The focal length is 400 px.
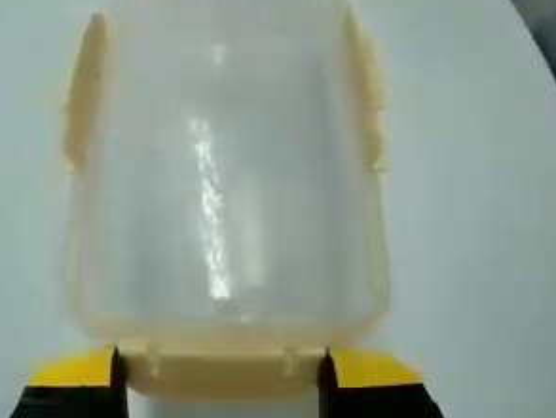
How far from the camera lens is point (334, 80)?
0.680ft

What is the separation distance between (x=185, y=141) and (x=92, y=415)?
0.465 feet

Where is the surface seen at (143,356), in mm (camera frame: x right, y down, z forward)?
(-38, 44, 108)

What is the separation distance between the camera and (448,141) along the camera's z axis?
22.9 cm

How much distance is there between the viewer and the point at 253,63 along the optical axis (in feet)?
0.66

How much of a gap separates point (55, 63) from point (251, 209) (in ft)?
0.57

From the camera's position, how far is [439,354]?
0.648ft

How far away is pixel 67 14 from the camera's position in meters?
0.24

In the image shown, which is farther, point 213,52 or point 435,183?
point 435,183

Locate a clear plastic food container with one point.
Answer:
(221,160)

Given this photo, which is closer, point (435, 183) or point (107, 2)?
point (435, 183)

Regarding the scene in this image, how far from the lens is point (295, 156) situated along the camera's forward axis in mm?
194

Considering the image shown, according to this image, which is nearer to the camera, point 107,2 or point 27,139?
point 27,139

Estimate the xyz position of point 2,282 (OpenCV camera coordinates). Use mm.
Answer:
(-156, 47, 192)

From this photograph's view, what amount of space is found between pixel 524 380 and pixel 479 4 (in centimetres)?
26.9

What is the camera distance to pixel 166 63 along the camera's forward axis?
19.9cm

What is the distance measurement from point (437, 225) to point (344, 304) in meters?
0.07

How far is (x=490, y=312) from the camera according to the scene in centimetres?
20.4
